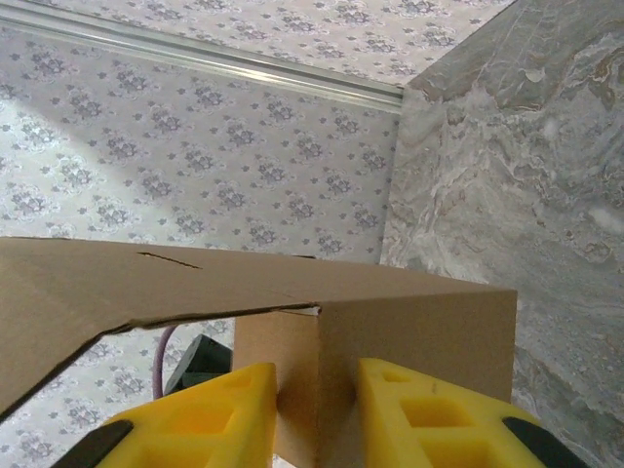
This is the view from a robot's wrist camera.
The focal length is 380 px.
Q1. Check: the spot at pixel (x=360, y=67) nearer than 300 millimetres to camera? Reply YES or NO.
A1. NO.

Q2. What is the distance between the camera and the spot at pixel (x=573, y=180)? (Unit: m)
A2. 0.329 metres.

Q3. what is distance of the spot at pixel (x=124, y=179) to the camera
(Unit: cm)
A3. Roughly 65.3 centimetres.

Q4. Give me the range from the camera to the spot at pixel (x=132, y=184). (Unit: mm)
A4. The spot at pixel (x=132, y=184) sits about 656 millimetres away.

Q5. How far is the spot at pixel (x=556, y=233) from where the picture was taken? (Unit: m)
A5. Close to 0.339 metres.

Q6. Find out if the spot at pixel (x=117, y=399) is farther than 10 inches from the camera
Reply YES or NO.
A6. YES.

